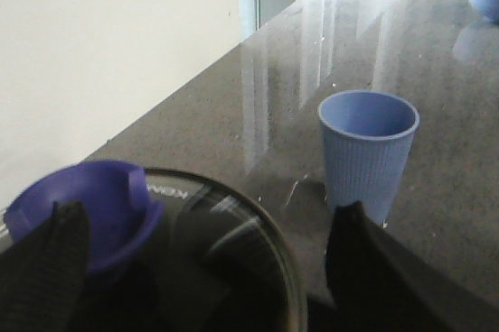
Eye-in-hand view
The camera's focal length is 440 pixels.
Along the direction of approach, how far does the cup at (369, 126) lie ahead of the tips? 11.4 in
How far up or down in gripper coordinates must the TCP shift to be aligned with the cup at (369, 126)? down 3.6 in
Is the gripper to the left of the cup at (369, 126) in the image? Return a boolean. true
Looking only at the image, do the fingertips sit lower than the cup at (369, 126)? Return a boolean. true
